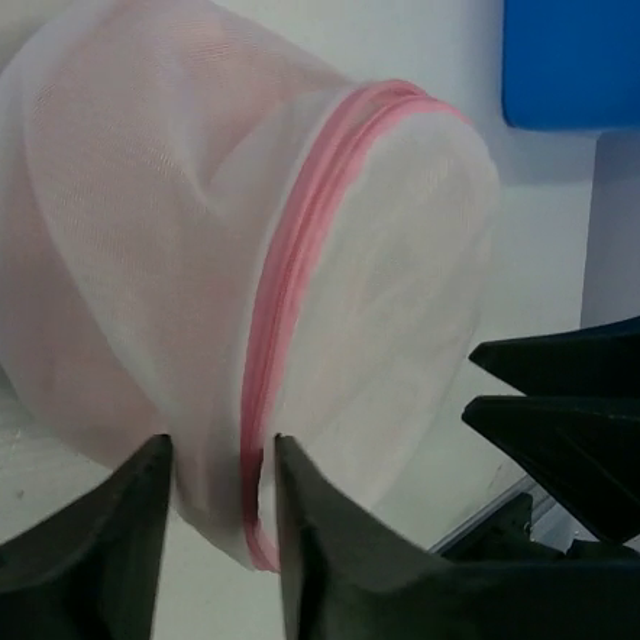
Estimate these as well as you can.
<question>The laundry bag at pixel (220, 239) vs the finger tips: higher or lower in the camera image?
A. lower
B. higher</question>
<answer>B</answer>
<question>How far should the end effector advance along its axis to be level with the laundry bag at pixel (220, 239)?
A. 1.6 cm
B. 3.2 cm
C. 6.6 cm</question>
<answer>B</answer>
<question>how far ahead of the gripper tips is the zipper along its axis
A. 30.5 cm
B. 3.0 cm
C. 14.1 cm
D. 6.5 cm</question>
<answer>D</answer>
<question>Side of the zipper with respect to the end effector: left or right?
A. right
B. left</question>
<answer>A</answer>
